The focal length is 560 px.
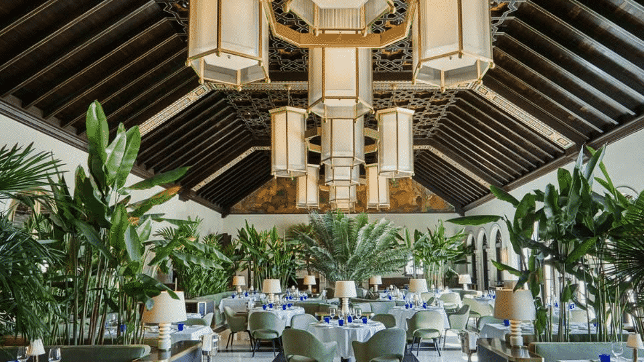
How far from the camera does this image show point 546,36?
7.67 m

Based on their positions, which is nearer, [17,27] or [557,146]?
[17,27]

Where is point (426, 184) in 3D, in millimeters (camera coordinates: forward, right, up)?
(21400, 4034, -133)

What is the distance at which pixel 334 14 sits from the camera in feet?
10.0

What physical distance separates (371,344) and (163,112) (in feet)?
21.4

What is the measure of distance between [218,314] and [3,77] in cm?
670

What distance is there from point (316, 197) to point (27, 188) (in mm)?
8278

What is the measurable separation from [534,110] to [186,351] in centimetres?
760

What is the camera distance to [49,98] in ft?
27.8

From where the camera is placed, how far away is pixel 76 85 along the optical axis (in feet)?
28.2

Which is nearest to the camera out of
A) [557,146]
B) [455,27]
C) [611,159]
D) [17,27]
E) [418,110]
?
[455,27]

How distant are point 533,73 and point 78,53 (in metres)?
6.85

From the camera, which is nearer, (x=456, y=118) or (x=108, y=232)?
(x=108, y=232)

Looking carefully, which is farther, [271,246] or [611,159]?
[271,246]

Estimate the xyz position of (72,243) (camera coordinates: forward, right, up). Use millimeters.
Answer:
(5207, -2279, -572)

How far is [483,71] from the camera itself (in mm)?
3026

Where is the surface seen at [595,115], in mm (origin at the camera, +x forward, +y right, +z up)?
(9224, 4616, 1107)

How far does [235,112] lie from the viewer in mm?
13657

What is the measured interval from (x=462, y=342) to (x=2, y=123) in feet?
21.6

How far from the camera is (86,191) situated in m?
4.84

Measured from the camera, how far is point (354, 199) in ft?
36.7

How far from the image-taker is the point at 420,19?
2.87 metres

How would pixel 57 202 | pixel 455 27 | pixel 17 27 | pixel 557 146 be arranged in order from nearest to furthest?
pixel 455 27 → pixel 57 202 → pixel 17 27 → pixel 557 146
